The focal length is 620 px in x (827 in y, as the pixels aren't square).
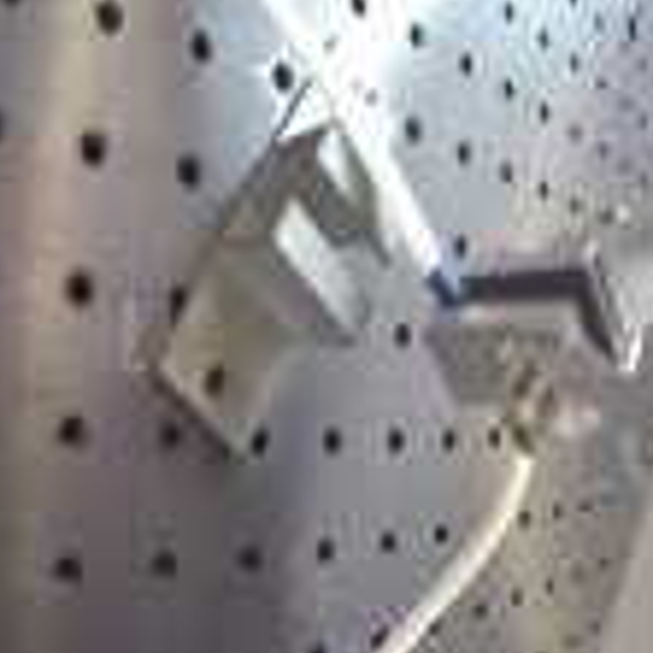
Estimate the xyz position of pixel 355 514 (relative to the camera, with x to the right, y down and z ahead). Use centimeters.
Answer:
(0.9, 4.2, 17.9)

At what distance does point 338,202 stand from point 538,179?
0.122 m

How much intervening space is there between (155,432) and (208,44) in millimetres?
75

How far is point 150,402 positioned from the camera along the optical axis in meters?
0.142

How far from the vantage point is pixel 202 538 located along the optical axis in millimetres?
150

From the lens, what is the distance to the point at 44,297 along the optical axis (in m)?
0.126

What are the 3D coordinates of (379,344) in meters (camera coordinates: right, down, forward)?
(0.016, 0.004, 0.184)

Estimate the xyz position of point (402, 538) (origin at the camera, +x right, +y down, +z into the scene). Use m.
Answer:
(0.024, 0.050, 0.191)

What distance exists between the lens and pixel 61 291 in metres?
0.128

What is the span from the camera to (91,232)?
0.132 meters

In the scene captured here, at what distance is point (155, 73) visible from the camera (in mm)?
140

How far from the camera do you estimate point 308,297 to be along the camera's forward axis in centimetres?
13.8

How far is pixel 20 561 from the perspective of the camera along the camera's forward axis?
4.83 inches

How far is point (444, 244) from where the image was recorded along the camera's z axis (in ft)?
0.655

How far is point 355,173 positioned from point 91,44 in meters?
0.066

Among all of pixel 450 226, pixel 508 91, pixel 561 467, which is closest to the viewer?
pixel 450 226

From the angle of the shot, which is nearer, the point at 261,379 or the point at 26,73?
the point at 26,73

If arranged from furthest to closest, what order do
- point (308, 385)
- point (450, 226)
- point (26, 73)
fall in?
point (450, 226) > point (308, 385) > point (26, 73)

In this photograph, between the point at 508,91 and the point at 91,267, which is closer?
the point at 91,267

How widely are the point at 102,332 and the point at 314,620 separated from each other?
0.087 meters

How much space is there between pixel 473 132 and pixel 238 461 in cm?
11.9

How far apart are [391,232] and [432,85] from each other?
0.220 feet

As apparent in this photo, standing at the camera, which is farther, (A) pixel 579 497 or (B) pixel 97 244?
(A) pixel 579 497
